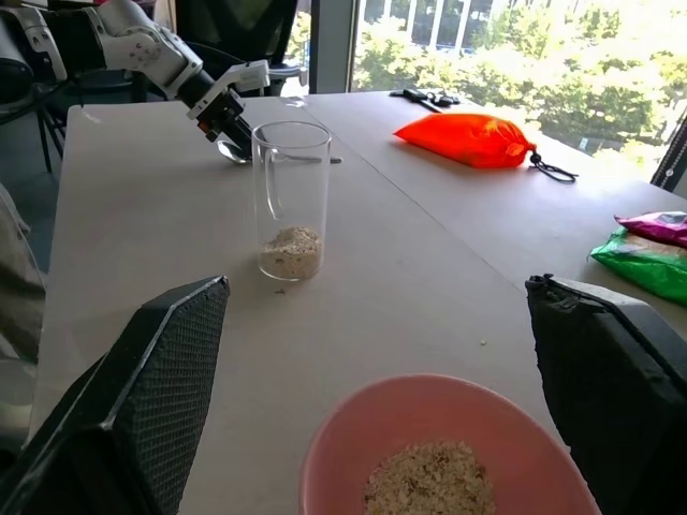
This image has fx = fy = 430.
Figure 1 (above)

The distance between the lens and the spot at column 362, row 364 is 31 centimetres.
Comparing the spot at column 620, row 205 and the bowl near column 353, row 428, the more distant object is the spot at column 620, row 205.
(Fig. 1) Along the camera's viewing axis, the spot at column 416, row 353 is 32 centimetres out.
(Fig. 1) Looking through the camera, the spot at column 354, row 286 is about 38 centimetres away.
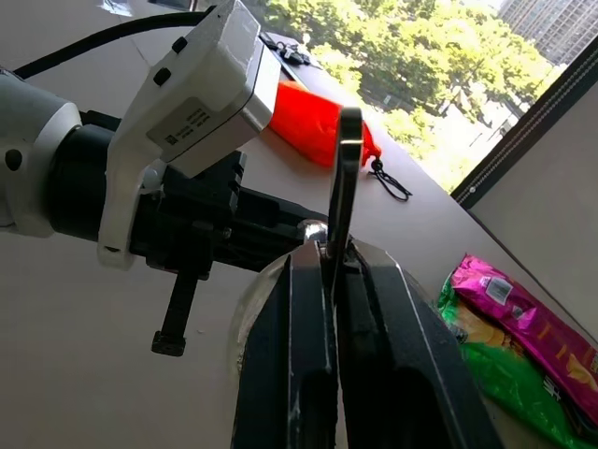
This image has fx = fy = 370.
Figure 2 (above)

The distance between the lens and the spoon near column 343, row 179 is 7 centimetres.
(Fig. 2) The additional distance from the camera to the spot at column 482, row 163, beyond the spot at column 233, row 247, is 53 centimetres.
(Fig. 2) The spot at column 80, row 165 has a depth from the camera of 15 centimetres.
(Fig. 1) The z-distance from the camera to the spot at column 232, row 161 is 56 centimetres.
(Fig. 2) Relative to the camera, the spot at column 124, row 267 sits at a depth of 16 centimetres.
